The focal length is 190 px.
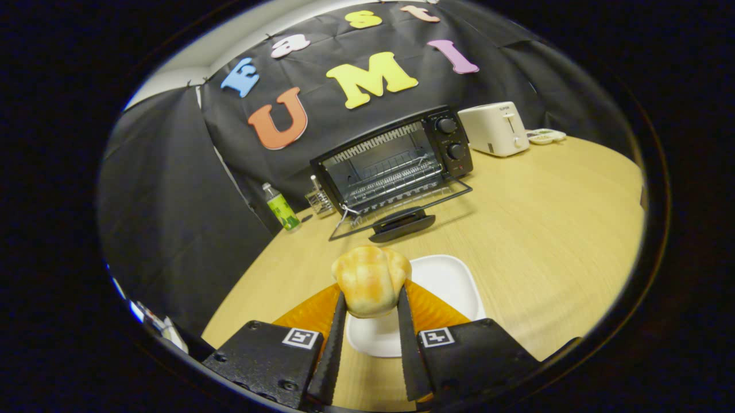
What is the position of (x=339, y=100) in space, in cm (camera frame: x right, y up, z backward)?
(-14.3, 56.5, -66.1)

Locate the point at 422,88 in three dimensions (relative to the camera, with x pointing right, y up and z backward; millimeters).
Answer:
(214, 619, -607)

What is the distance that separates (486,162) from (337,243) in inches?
18.04

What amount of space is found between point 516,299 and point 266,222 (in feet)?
3.558

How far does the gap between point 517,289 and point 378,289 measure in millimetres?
135

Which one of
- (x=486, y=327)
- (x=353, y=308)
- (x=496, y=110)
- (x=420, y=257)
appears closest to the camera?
(x=486, y=327)

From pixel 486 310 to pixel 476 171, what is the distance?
15.51 inches

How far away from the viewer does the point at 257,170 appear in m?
0.796

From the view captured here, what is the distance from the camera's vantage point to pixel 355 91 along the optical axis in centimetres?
64.2

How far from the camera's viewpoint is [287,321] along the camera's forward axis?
81 millimetres

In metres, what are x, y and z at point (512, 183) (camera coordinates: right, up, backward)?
(0.270, 0.068, -0.286)

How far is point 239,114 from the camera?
67.5cm

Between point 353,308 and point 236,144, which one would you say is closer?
point 353,308

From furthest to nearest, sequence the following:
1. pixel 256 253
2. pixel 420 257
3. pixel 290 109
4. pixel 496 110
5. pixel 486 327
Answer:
pixel 256 253 > pixel 290 109 > pixel 496 110 > pixel 420 257 > pixel 486 327

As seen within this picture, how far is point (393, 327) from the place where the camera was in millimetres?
154

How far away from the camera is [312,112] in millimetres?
688

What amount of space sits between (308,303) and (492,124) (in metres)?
0.510

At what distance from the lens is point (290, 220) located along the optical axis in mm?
584

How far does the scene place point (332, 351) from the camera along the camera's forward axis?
0.061m

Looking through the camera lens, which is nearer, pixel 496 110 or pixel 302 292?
pixel 302 292

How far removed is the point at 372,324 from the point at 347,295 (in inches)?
3.41

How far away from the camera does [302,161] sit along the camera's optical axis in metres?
0.774
